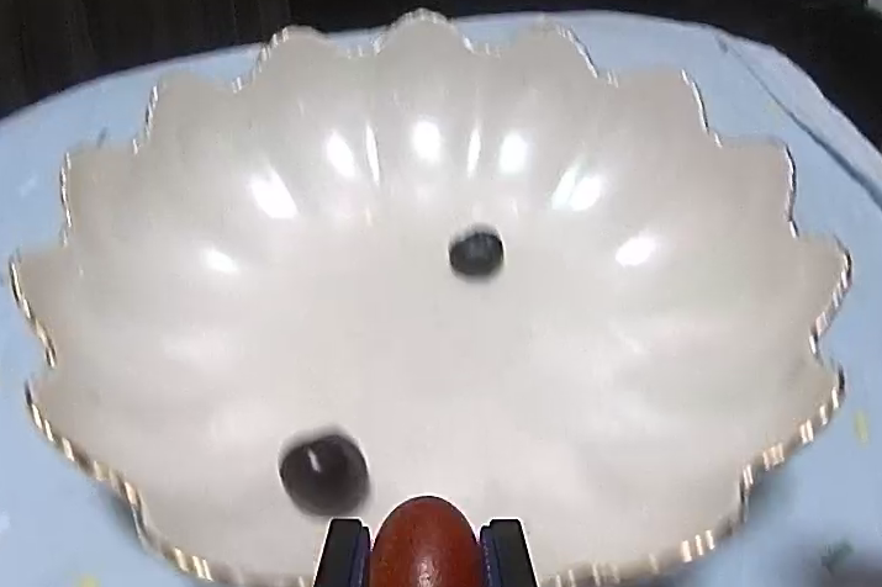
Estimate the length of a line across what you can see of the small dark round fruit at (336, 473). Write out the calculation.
True size ≈ 2.6 cm
Opposite edges: (284, 487), (365, 466)
Apparent size = sqrt((365 - 284)^2 + (487 - 466)^2) = 84 px
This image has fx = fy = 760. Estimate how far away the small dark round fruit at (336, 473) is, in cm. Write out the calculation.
Depth = focal length * true size / apparent size = 760 * 2.6 / 84 = 23.5 cm
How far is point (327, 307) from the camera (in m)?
0.30
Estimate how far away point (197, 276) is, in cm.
29.7
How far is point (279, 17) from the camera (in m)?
0.75
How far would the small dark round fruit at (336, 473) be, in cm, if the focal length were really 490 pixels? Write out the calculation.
Depth = focal length * true size / apparent size = 490 * 2.6 / 84 = 15.2 cm
